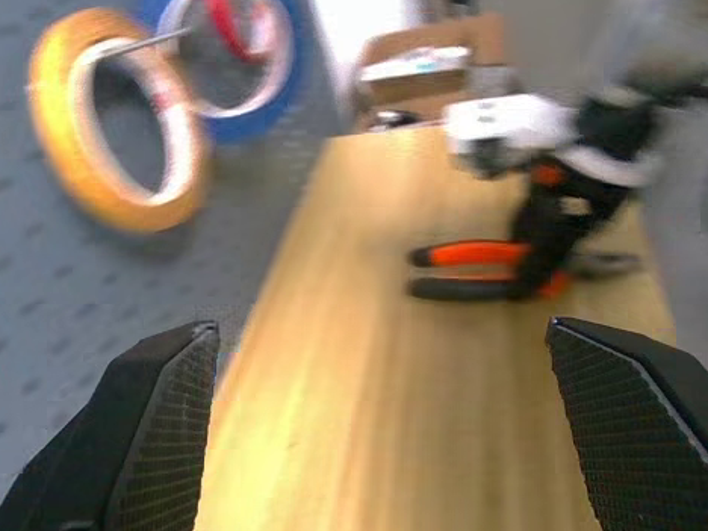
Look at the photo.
Input: I need to know which is nearer the camera, the surface at (673, 354) or the surface at (156, 174).
Output: the surface at (673, 354)
Input: I need to know which is nearer the camera, the surface at (280, 475) or the surface at (599, 504).
Output: the surface at (599, 504)
Input: Give me the depth of the surface at (201, 127). Roughly is fine.
Output: 364 mm
Input: So how far is the surface at (280, 475) from the surface at (673, 354)? Roughly is fine.
Output: 286 mm
Input: 800 mm — is the surface at (472, 147) closer than that to the camera? Answer yes or no.
Output: yes
Input: depth from camera for the surface at (539, 106)
Roughly is fine.
Output: 353 mm
Input: The surface at (599, 504) from the surface at (156, 174), distance? Roughly is fine.
Output: 303 mm
